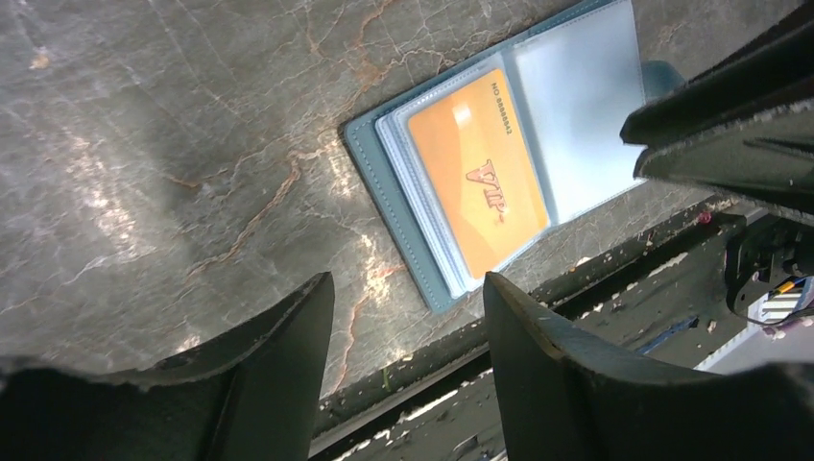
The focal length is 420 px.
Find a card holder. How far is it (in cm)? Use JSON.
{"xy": [439, 192], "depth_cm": 18.5}
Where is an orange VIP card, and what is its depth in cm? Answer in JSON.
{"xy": [465, 130], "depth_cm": 18.3}
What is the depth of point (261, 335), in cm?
8.9
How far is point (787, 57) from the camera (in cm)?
15.4
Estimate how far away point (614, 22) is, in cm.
20.2
